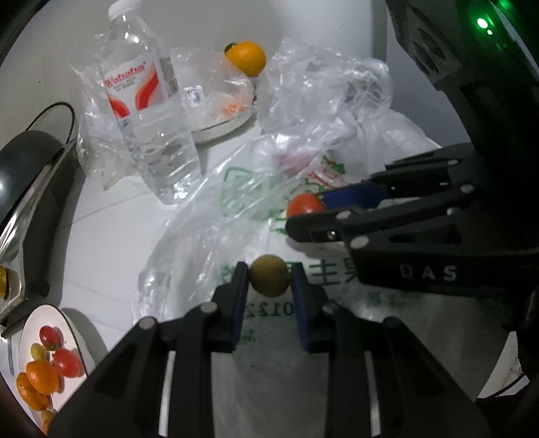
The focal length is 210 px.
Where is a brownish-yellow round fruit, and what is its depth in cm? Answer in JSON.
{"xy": [268, 274], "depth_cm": 11.0}
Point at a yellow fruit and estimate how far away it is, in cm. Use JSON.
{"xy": [248, 55], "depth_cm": 33.0}
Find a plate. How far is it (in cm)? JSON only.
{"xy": [216, 131], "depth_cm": 26.7}
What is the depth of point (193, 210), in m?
0.14
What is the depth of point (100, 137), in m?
0.19
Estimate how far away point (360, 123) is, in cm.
18.7
